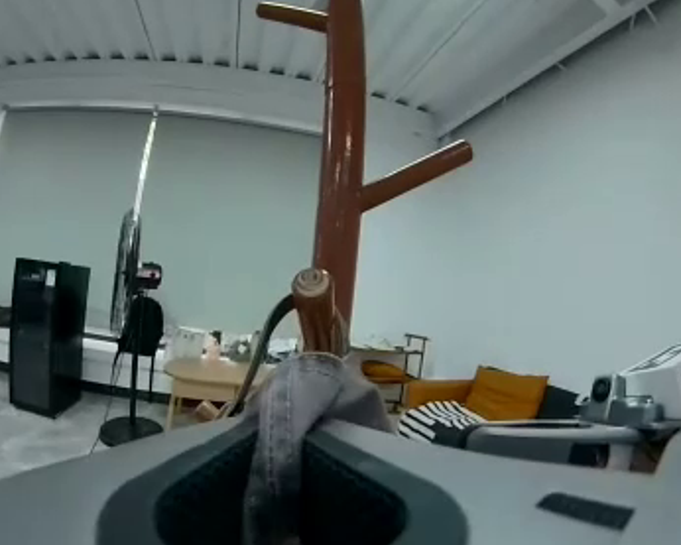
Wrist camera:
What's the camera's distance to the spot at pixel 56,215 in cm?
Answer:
Estimated at 183 centimetres.
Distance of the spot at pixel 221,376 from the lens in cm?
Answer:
About 175 centimetres.
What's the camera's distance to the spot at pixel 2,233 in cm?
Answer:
It's 159 centimetres away.
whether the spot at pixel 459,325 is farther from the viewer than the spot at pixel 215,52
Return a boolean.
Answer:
true
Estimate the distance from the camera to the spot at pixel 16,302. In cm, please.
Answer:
Roughly 118 centimetres.
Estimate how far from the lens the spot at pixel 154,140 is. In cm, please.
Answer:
That's 220 centimetres.
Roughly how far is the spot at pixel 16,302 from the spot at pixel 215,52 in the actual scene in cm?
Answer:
I get 244 centimetres.
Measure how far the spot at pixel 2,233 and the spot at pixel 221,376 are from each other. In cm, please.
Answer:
My estimate is 248 centimetres.
